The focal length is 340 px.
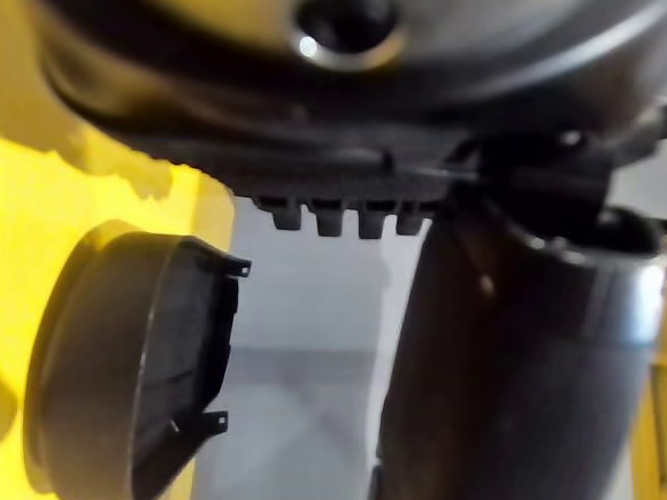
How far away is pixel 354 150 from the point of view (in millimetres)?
51

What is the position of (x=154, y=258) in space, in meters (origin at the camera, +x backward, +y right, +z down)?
(-0.170, -0.085, 0.004)

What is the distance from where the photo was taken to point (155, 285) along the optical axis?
157 mm

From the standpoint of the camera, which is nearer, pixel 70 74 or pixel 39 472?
pixel 70 74

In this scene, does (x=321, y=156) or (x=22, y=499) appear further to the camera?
(x=22, y=499)

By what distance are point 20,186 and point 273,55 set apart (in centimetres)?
13.7

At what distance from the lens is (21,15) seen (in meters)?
0.13

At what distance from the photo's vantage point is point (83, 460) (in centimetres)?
13.2

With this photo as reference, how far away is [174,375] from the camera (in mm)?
249

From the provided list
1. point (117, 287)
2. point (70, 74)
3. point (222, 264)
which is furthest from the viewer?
point (222, 264)

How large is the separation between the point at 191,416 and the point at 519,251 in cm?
28.5

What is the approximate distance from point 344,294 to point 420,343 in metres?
0.75

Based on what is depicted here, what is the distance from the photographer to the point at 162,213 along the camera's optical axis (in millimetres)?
257

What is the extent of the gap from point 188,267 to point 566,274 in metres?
0.25

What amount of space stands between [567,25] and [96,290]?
0.581 ft

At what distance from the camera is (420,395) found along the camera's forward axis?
2.29 inches

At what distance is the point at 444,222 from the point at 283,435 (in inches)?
32.25

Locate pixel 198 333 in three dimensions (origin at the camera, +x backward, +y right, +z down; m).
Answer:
(-0.287, -0.111, 0.070)

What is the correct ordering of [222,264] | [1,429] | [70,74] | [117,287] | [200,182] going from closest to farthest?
1. [70,74]
2. [1,429]
3. [117,287]
4. [222,264]
5. [200,182]

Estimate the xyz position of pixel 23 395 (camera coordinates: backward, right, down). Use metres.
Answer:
(-0.133, -0.117, 0.055)

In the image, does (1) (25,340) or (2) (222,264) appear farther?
(2) (222,264)

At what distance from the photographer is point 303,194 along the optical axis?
68 mm

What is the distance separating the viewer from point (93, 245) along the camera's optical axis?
17.7cm
